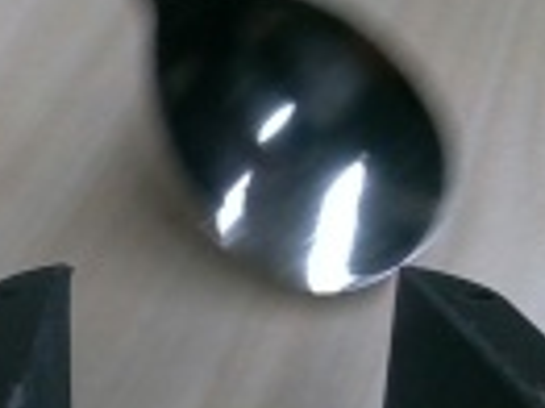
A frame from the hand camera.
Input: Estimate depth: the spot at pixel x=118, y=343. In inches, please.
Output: 5.3 inches
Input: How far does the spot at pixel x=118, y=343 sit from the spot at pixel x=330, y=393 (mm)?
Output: 33 millimetres
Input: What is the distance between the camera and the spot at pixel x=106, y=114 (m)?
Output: 0.156 metres
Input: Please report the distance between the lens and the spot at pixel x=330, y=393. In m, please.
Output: 0.136 metres
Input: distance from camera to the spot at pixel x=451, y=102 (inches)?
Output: 6.5 inches
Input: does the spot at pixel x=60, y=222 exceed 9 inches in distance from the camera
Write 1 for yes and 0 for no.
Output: 0
